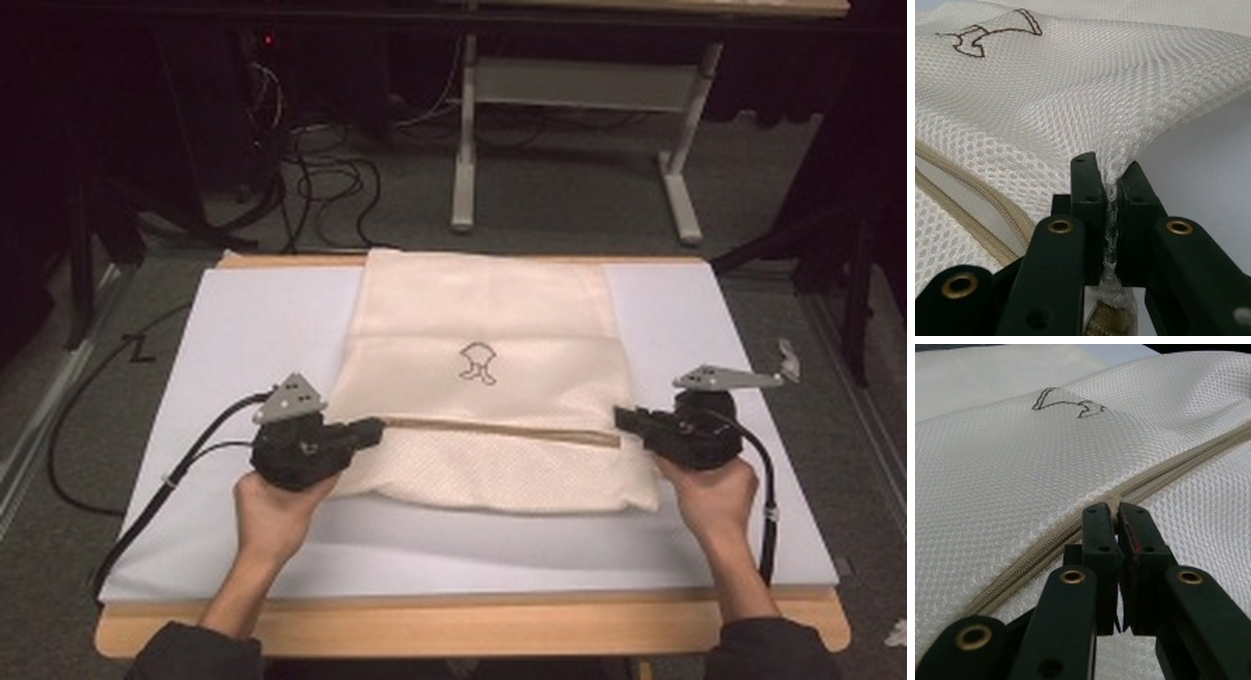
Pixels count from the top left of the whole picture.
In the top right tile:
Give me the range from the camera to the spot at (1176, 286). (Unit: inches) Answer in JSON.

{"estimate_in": 2.4}

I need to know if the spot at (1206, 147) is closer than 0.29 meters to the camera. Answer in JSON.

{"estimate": true}

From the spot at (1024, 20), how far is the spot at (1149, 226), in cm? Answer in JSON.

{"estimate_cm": 26.4}

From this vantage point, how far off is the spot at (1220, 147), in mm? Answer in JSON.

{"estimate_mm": 208}

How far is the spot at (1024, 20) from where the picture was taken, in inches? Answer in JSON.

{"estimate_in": 11.1}

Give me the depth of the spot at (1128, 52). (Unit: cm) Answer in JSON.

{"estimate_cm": 22.6}

